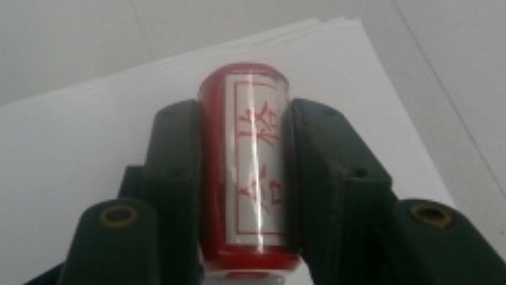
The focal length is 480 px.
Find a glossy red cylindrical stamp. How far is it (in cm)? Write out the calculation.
Location: (246, 194)
Edge pixels: (238, 64), (252, 278)
Span in pixels = √((252 − 238)² + (278 − 64)²) = 214 px
Real span ≈ 4.3 cm
Depth = focal length × real span ÷ span in pixels = 480 × 4.3 ÷ 214 = 9.6 cm
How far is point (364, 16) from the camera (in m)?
0.173
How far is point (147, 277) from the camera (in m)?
0.058
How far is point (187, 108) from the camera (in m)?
0.107
